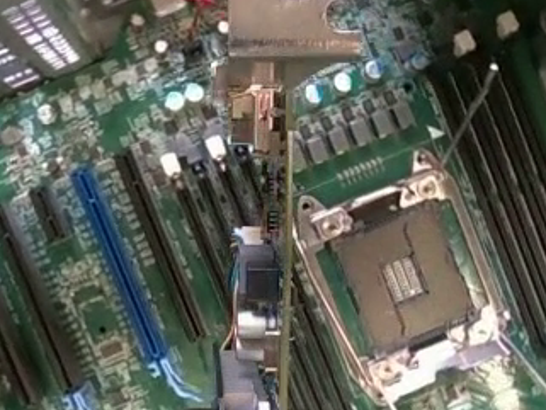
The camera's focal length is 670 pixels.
**How far off is the square silver-framed processor socket at (403, 279) from whoever took this picture, in centimeters?**
31

**Could you estimate how far the surface at (383, 162) is from the camera, in centimeters?**
31

**How far back from the lens is the surface at (255, 349), in centimeters?**
15

